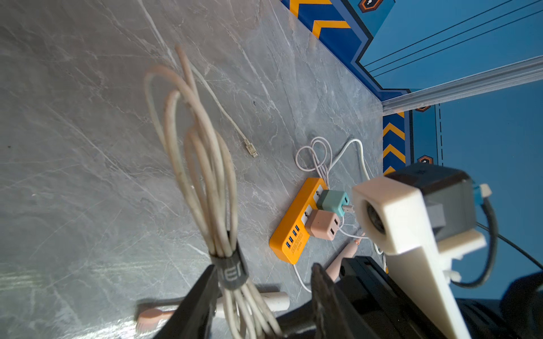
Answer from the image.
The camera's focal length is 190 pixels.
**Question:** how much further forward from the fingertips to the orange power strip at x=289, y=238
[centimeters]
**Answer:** 16.7 cm

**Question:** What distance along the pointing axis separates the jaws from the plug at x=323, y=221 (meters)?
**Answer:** 0.183 m

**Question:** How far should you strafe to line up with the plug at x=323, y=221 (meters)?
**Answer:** right by 0.097 m

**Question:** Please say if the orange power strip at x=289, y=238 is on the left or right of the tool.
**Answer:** right

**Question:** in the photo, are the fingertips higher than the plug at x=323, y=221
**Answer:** no

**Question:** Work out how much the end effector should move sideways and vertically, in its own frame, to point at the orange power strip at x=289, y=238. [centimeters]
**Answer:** right by 4.0 cm and down by 15.3 cm

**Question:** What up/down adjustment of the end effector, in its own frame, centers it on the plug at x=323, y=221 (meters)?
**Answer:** down by 0.134 m

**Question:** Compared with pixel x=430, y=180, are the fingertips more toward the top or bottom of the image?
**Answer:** bottom

